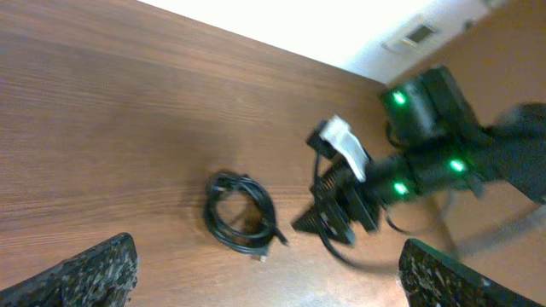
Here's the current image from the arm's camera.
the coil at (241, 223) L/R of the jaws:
left
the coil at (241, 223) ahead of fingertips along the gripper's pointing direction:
29.7 cm
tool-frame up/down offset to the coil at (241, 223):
down: 24.0 cm
